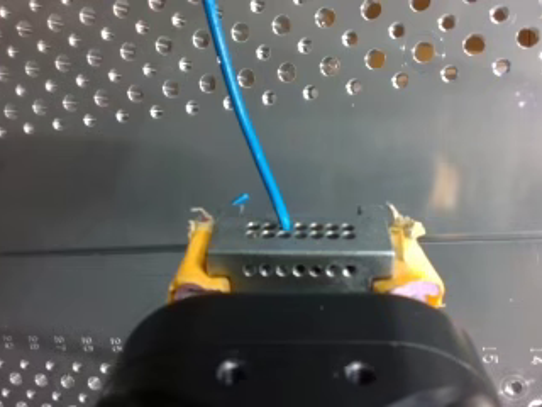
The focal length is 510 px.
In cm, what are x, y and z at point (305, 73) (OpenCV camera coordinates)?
(1.7, -6.3, 24.8)

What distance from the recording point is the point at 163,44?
0.27 meters

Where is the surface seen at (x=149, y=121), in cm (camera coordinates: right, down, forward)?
(-6.5, -4.4, 28.2)

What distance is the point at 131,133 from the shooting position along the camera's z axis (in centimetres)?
28.8

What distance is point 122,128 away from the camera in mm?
289

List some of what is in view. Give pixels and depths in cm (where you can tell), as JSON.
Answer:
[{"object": "blue cable", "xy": [249, 128]}, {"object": "grey metal connector", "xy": [297, 250], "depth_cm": 11.6}]

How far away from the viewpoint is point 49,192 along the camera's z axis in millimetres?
314

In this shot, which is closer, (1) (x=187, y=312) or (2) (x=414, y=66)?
(1) (x=187, y=312)

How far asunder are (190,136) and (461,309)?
16.4cm

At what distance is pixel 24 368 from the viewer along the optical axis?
1.141ft

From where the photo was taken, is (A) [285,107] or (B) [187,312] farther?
(A) [285,107]

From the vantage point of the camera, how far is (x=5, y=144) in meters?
0.32

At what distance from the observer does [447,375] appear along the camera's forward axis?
7.2 centimetres

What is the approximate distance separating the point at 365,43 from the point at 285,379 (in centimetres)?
19.5

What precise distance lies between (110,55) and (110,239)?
0.10m

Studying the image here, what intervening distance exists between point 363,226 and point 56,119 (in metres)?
0.24

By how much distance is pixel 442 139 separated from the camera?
0.23 meters

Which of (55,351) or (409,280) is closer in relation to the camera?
(409,280)
